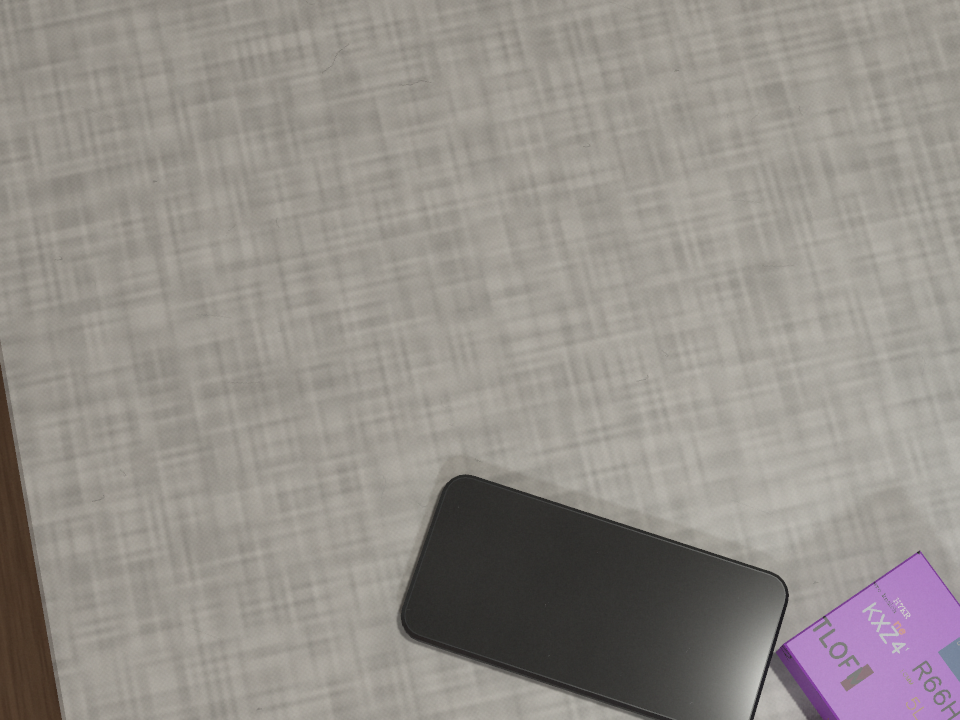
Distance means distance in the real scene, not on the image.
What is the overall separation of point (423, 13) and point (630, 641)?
0.969 feet

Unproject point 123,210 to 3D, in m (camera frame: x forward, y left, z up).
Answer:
(0.944, 0.155, 0.065)

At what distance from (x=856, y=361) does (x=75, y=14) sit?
377 mm

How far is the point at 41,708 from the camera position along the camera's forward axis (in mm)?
1760

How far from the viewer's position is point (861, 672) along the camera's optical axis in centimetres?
86.3

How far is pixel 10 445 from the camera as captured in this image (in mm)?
1820

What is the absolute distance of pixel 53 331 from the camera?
36.60 inches

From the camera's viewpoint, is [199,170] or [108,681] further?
[199,170]

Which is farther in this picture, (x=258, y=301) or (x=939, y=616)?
(x=258, y=301)

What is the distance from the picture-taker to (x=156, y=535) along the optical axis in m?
0.905

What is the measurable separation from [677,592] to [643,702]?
4.7 centimetres

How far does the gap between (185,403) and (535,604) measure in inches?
6.76

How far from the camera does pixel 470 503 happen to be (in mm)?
900

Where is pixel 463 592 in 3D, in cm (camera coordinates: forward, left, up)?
(89.0, 0.7, -9.5)

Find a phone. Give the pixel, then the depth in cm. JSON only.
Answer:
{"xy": [593, 605], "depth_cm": 88.8}

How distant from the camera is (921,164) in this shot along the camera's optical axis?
0.949 meters

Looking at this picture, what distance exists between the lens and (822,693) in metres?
0.861

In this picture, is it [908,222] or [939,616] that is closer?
[939,616]
